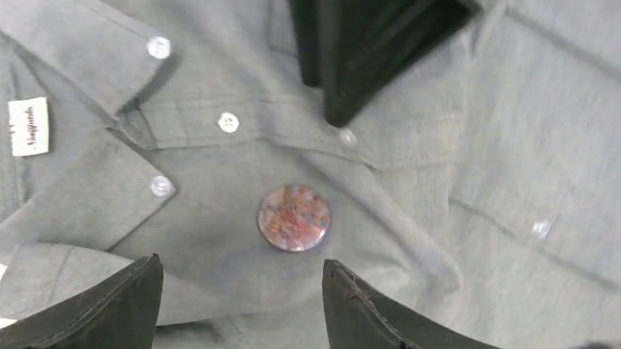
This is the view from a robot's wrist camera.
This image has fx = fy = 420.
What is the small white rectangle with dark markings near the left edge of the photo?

It appears to be a label on the grey garment.

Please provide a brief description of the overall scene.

A grey shirt with a collar and pale buttons is spread out beneath the camera. A small, round, reddish decorative piece rests on the fabric. Dark gripper parts extend into view from the top and bottom edges.

Jaw opening for the brooch located at <293, 217>? Round it. Say it as you would aloud.

four centimetres

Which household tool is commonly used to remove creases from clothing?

A clothes iron.

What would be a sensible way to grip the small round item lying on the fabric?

Gently, by its outer rim.

